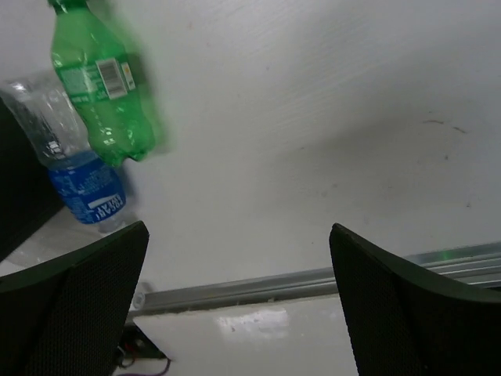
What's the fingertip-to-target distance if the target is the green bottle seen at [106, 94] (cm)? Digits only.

19.7

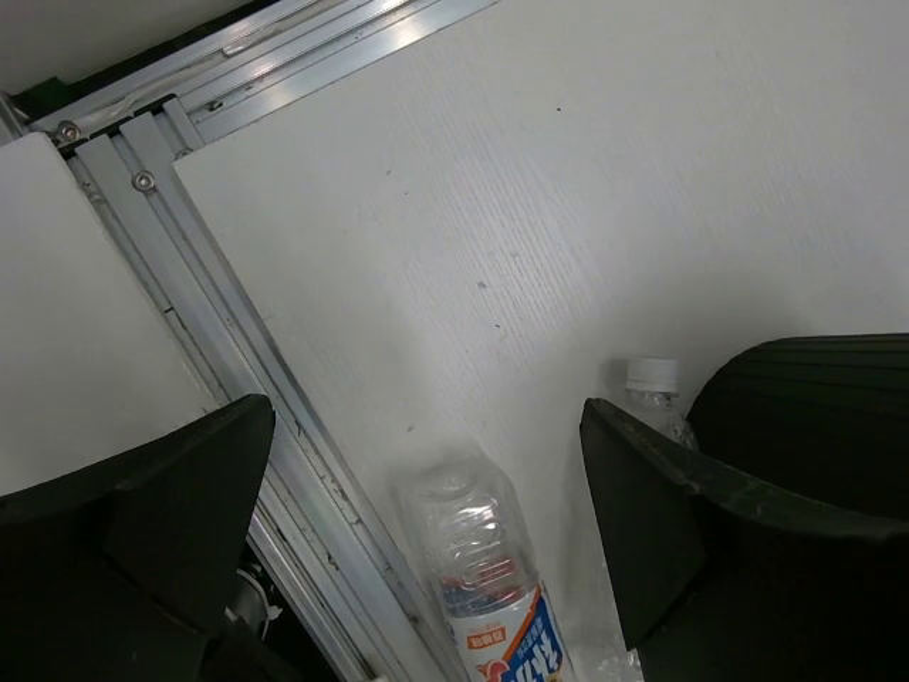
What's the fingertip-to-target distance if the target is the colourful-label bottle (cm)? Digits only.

20.3

